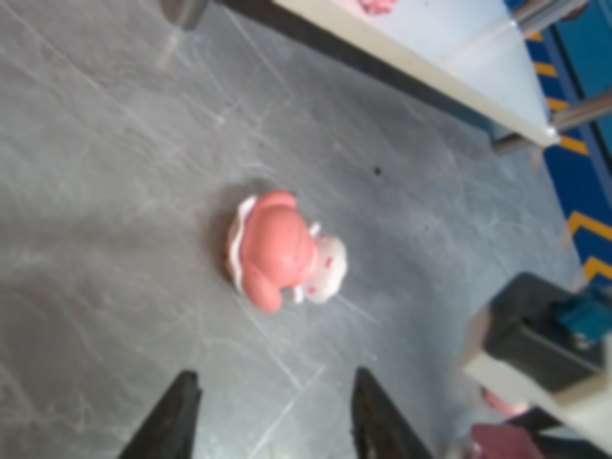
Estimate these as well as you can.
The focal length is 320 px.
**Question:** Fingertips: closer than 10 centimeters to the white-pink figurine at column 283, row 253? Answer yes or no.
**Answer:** Yes.

